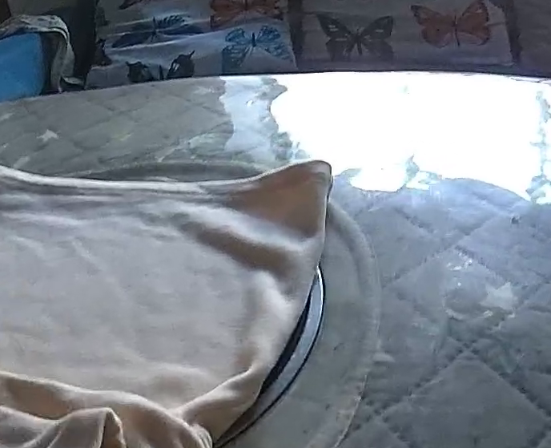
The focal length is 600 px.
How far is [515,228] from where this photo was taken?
1.091 ft

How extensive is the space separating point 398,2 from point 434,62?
0.656 feet

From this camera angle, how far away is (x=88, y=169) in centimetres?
44.3

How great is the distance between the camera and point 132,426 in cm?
20.3

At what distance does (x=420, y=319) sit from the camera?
274 mm

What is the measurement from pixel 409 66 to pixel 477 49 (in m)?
0.21

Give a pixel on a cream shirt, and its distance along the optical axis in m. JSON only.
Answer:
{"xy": [71, 318], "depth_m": 0.295}

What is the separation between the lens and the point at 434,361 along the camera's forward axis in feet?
0.82

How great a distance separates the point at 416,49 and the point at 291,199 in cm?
144.8

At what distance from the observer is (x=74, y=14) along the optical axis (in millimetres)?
1843

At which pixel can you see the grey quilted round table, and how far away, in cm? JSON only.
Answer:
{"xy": [544, 382], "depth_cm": 23.3}

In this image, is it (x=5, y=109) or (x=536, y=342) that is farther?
(x=5, y=109)

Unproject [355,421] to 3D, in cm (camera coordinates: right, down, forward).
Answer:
(3.3, 7.7, 22.6)

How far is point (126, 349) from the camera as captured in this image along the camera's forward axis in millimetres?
271

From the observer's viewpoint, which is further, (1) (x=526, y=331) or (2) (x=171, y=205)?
(2) (x=171, y=205)

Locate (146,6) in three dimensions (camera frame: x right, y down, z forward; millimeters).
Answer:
(-375, -687, 1746)

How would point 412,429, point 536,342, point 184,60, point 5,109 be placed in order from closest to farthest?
point 412,429
point 536,342
point 5,109
point 184,60

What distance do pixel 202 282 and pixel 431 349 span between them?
0.406 ft

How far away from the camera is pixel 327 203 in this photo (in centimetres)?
36.6
